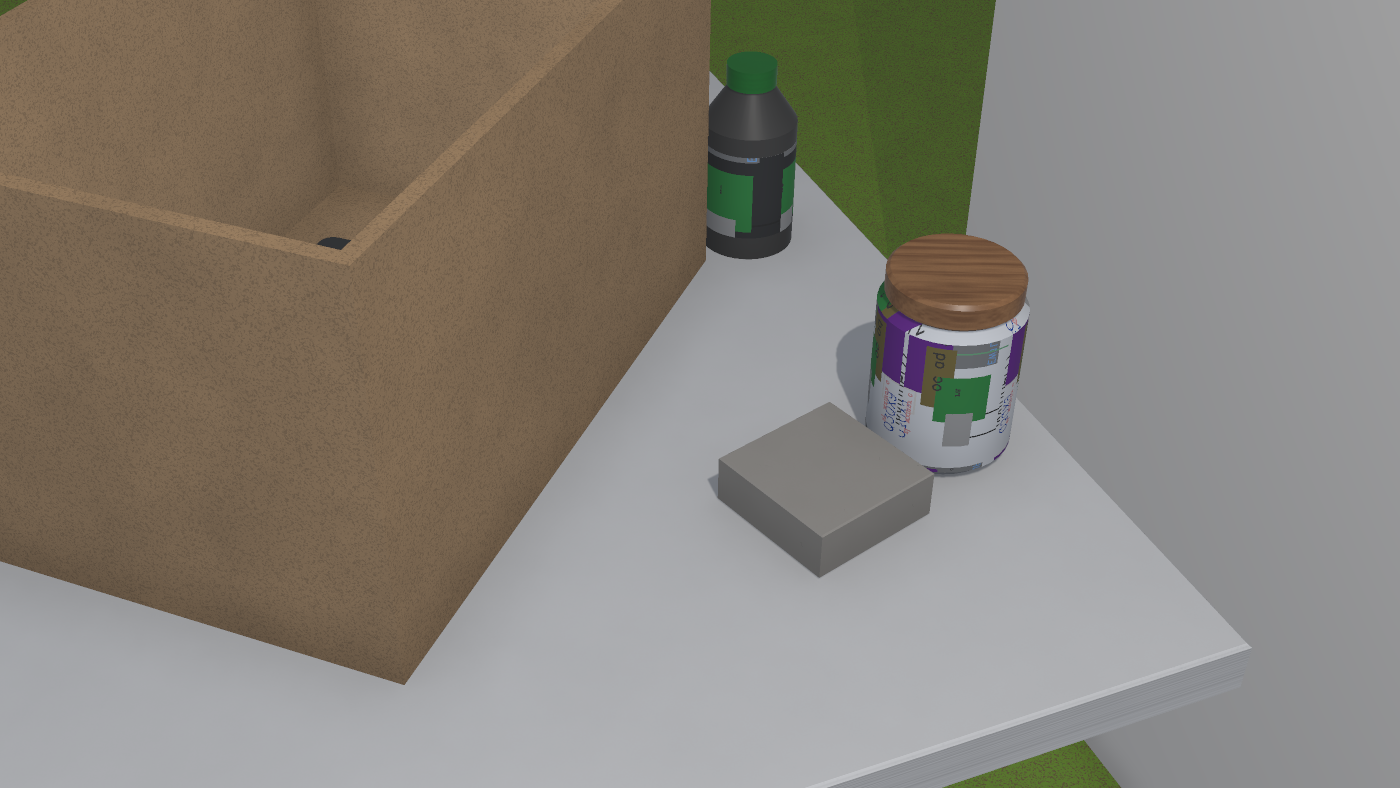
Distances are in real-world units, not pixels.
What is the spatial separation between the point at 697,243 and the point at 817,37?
181.3 cm

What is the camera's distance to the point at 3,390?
726 millimetres

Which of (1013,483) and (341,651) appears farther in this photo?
(1013,483)

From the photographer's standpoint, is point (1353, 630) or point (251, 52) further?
point (1353, 630)

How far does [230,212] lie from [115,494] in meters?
0.282

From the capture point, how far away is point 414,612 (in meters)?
0.734

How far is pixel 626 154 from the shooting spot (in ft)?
2.804

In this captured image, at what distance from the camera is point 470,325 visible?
0.722 metres

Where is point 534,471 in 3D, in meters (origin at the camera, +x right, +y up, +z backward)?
(-0.083, -0.039, -0.833)

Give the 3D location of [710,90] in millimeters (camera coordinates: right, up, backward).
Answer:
(8, 220, -1212)

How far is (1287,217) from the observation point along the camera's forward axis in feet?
3.663

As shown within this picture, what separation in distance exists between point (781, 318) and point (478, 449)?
0.272 metres

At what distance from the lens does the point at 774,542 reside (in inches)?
32.26

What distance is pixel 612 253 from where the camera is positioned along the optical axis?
868 mm

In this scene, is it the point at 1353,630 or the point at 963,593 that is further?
the point at 1353,630

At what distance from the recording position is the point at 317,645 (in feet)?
2.455

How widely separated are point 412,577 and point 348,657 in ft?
0.178
